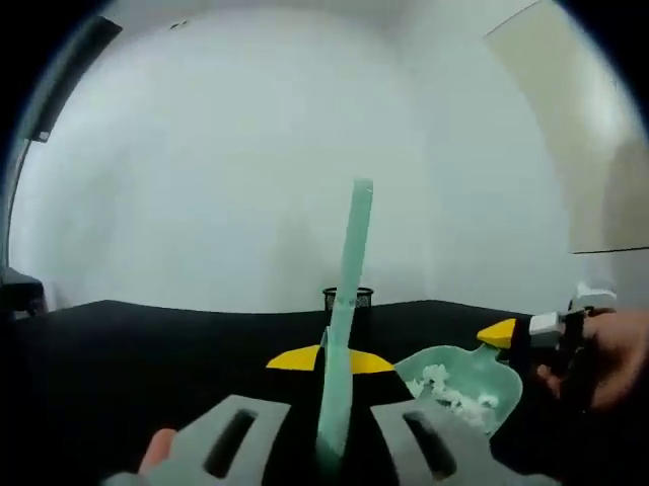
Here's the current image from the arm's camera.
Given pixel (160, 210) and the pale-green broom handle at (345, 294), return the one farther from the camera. pixel (160, 210)
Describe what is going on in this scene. A gripper with yellow tips holds a long pale-green handle upright in the middle of the view. On the right, a hand and a second yellow-tipped gripper are at a mint-green dustpan with white scraps in it. A dark mesh container stands farther back, in front of pale walls.
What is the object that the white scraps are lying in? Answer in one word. Dustpan
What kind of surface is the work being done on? The work is being done on a black surface.
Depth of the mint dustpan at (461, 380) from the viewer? 167 mm
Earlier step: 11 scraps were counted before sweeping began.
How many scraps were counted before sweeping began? 11 scraps
